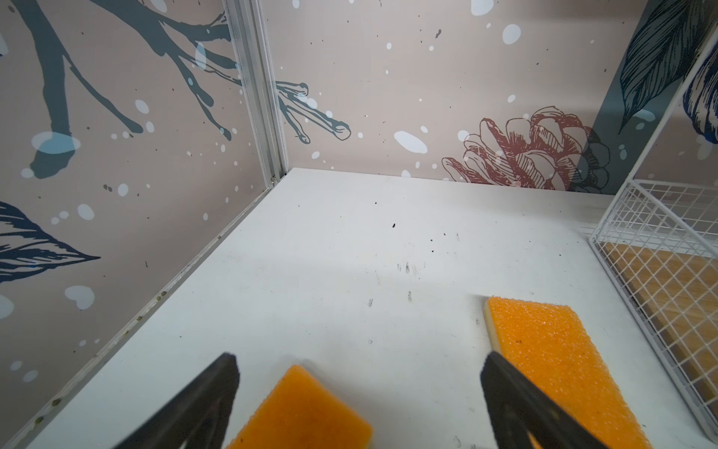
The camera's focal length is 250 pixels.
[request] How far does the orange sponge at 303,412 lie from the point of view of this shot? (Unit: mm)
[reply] Around 160 mm.
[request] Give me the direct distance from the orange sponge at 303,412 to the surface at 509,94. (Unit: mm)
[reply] Around 472 mm.
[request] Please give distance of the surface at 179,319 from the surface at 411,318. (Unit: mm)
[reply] Around 217 mm.
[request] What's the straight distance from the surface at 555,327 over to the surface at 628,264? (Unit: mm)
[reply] Around 130 mm.
